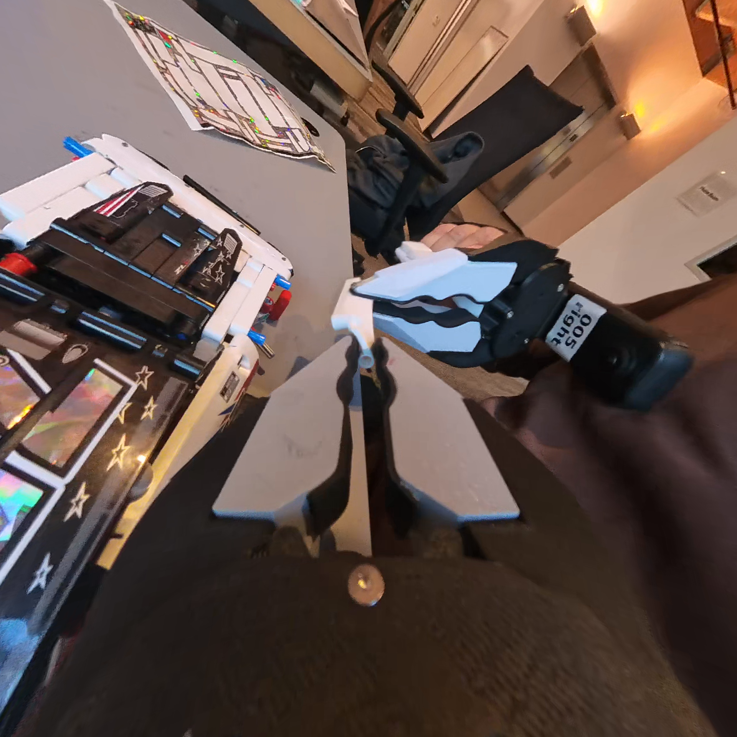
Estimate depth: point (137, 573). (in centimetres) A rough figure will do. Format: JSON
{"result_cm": 5}

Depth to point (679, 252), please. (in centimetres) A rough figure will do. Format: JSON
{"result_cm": 205}

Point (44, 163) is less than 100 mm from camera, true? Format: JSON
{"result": false}

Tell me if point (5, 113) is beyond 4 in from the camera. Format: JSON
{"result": true}

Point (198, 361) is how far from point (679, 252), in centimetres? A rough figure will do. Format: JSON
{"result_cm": 298}

